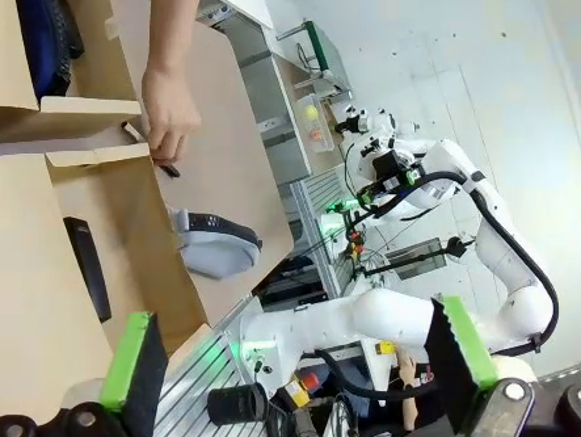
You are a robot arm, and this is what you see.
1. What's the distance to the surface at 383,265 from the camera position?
Roughly 2.63 m
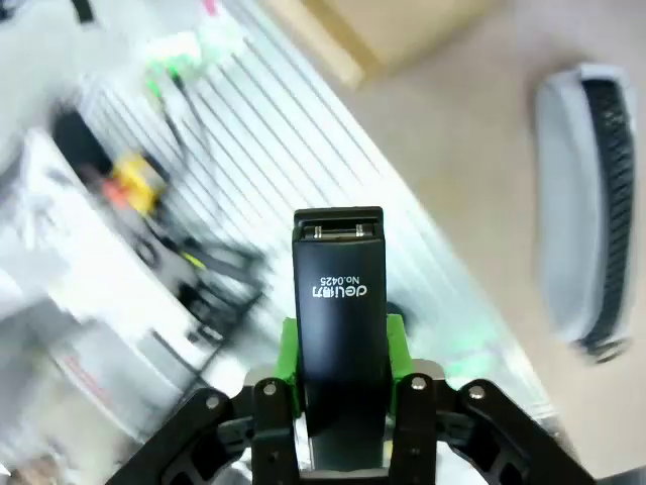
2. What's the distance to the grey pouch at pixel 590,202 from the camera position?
Roughly 0.18 m
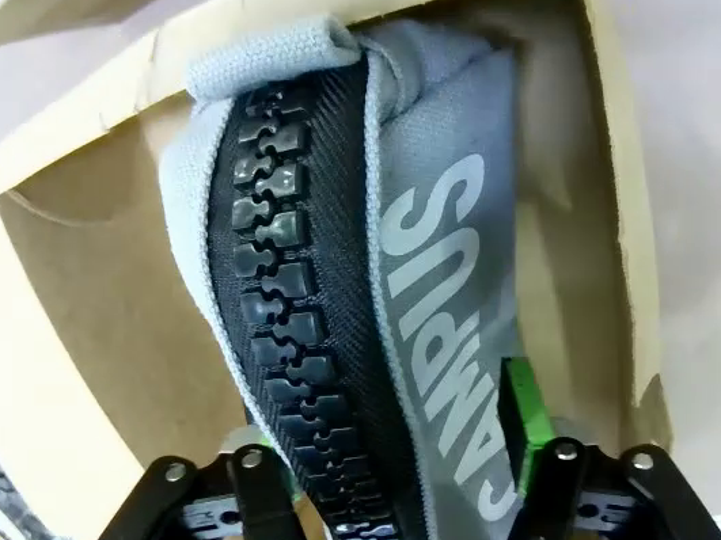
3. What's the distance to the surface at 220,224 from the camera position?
Roughly 0.08 m
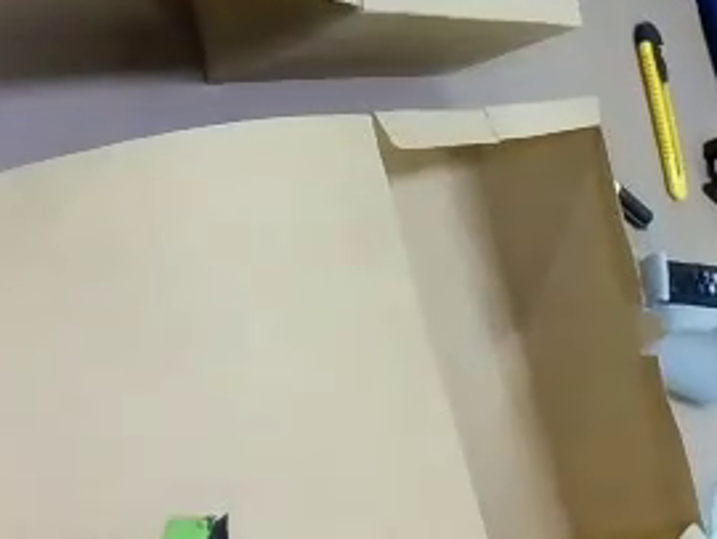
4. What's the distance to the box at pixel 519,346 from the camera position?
Roughly 0.52 m
